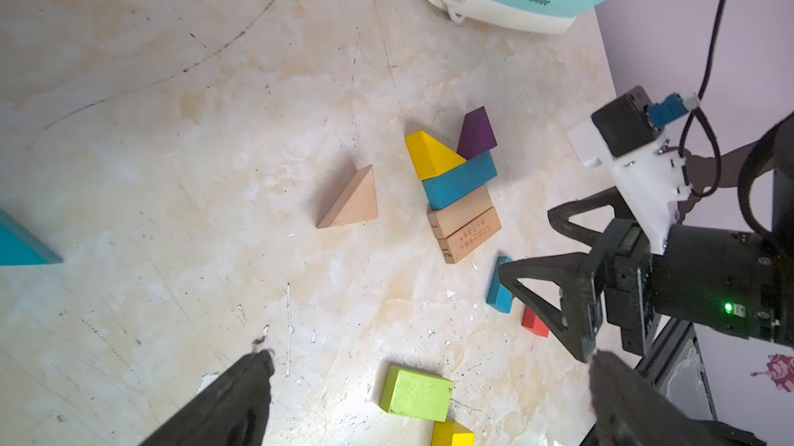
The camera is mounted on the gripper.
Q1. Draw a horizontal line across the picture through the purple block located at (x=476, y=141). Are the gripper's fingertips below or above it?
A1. Below.

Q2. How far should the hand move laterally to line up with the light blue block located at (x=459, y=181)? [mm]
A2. 36 millimetres to the right.

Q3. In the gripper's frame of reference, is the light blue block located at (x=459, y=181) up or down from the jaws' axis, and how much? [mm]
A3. 66 millimetres down.

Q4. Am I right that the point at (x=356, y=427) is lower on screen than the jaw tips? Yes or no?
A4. Yes.

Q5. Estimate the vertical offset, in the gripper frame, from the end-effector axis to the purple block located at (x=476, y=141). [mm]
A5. 36 millimetres down.

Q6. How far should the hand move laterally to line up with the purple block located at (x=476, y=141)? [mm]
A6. 55 millimetres to the right.

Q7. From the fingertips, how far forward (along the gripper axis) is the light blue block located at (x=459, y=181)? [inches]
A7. 9.4 inches.

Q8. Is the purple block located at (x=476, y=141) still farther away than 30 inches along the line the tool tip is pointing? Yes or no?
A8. No.

